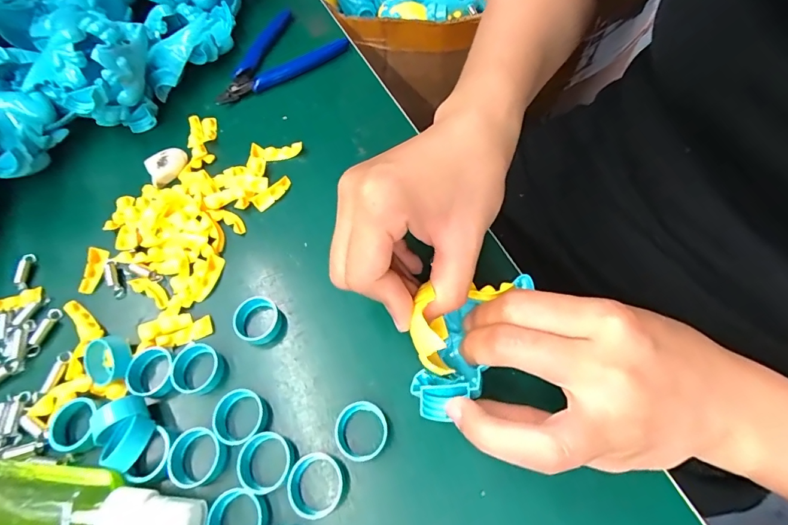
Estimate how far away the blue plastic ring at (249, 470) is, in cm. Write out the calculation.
Edge pixels: (265, 431), (265, 495)
Physical span: about 3.1 cm
Apparent span = 495 - 431 = 64 px
Focal length: about 420 px
Depth = focal length * physical span / apparent span = 420 * 3.1 / 64 = 20.3 cm
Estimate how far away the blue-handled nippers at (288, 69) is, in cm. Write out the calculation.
Edge pixels: (217, 102), (345, 38)
Physical span: about 12.7 cm
Apparent span = sqrt((345 - 217)^2 + (102 - 38)^2) = 143 px
Depth = focal length * physical span / apparent span = 420 * 12.7 / 143 = 37.3 cm
